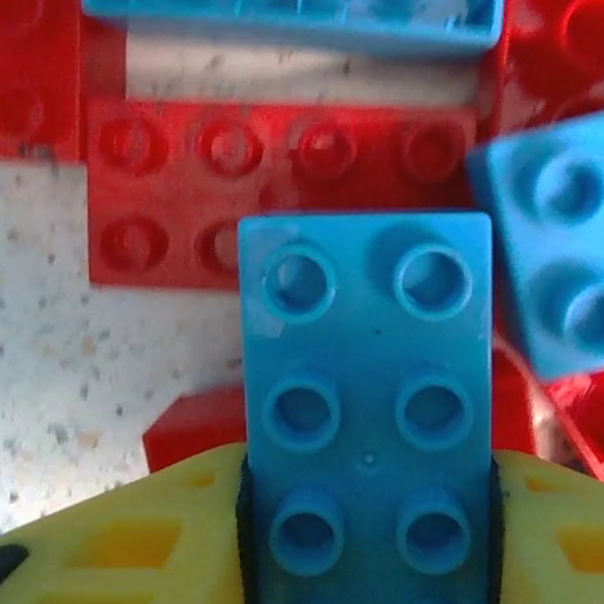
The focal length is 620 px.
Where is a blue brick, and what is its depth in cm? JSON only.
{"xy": [366, 309], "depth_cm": 7.7}
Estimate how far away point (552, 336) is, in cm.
7.8
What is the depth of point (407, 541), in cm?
7.6
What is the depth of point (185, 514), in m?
0.07
